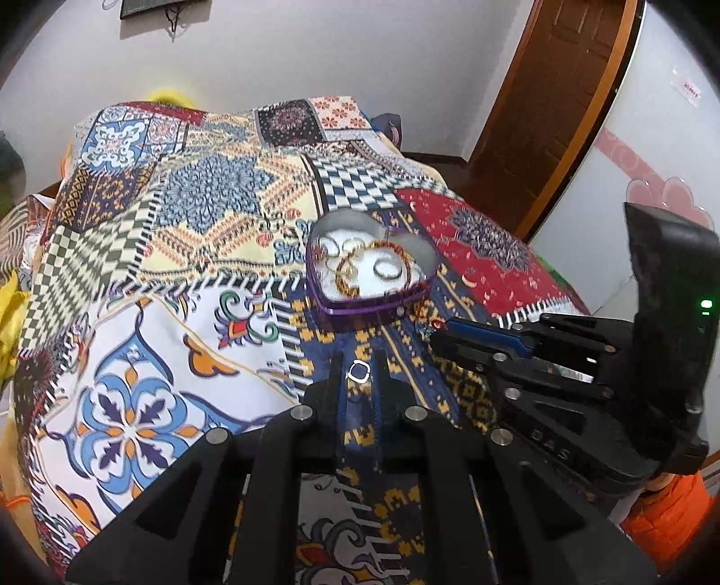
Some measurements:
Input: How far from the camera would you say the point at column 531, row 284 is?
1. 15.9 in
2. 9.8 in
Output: 2. 9.8 in
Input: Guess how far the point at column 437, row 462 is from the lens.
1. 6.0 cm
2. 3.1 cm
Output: 1. 6.0 cm
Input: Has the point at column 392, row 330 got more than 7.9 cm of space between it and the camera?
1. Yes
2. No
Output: 1. Yes
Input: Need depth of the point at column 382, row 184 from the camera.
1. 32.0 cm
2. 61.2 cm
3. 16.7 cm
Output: 1. 32.0 cm
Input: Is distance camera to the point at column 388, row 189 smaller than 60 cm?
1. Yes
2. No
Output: 1. Yes
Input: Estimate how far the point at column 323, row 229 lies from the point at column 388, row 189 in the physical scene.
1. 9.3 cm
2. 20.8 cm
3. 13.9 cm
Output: 3. 13.9 cm
